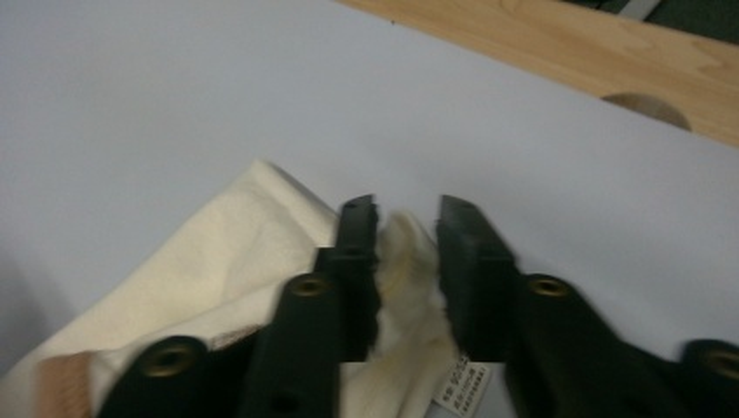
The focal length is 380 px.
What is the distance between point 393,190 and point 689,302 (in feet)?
0.39

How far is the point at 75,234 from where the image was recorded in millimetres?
189

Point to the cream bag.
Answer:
[262, 235]

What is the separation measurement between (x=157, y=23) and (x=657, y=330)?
1.176 feet

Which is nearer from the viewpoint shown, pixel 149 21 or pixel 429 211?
pixel 429 211

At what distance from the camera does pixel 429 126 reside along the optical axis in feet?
0.63

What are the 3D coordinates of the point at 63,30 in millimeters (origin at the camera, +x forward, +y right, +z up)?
(308, -250, 146)

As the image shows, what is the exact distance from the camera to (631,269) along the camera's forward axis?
14.1 cm

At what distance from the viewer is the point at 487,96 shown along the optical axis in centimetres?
19.8

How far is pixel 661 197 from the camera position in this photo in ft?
0.51

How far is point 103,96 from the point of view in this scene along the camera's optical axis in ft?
0.82

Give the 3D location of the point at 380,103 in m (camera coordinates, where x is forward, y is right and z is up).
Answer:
(0.204, 0.006, 0.057)

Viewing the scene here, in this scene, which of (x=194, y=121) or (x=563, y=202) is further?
(x=194, y=121)

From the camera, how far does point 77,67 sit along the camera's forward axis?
0.27 meters

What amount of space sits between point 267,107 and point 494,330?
185mm

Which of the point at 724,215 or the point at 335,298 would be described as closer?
the point at 335,298

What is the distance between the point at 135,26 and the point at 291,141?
0.20m

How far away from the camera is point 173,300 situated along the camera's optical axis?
156mm
